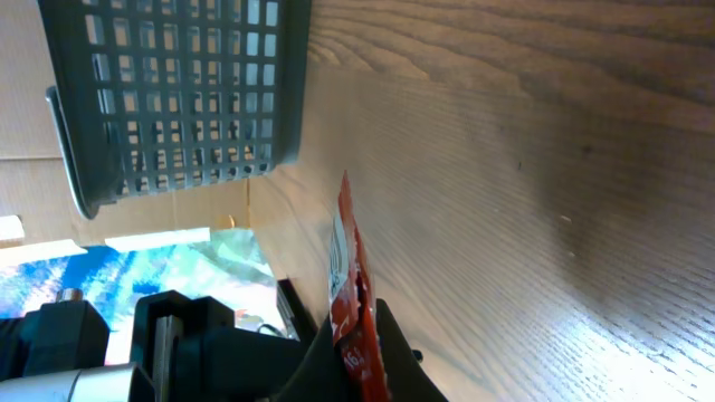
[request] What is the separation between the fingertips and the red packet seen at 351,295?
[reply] approximately 18 mm
